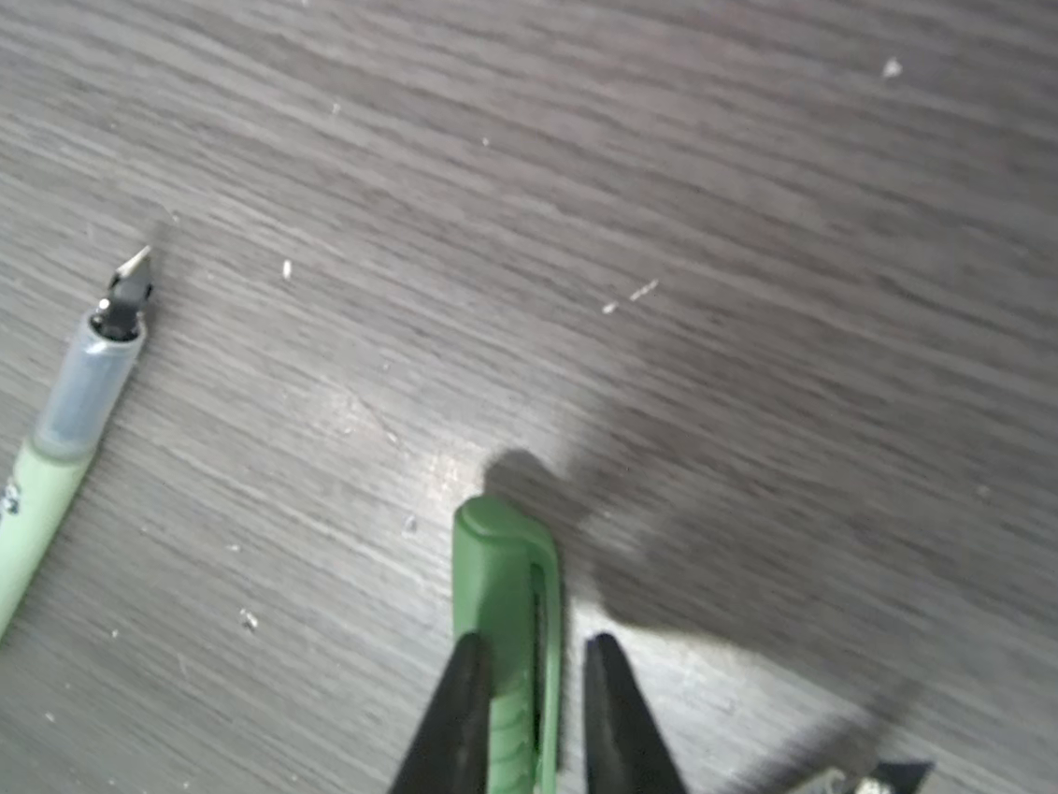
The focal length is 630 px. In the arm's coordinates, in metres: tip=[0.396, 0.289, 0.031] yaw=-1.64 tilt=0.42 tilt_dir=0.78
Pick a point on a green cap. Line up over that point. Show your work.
Green cap: at (504, 563)
Going straight down, the gripper lands at: (547, 632)
Error right in the picture ≈ -0.006 m
Error up in the picture ≈ 0.012 m
Picture right, in the arm's axes = (cos(yaw), sin(yaw)) = (cos(-1.64), sin(-1.64)) = (-0.069, -0.998)
Picture up, in the arm's axes = (-sin(yaw), cos(yaw)) = (0.998, -0.069)
Move = error right × picture right + error up × picture up = -0.006 × (-0.069, -0.998) + 0.012 × (0.998, -0.069) = (0.012, 0.005) m
New position = tip + move = (0.396, 0.289) + (0.012, 0.005) = (0.408, 0.294) m
Distance to move = √(0.012² + 0.005²) = 0.013 m
Lined up already (within 0.02 m)? 0.013 < 0.02, so yes
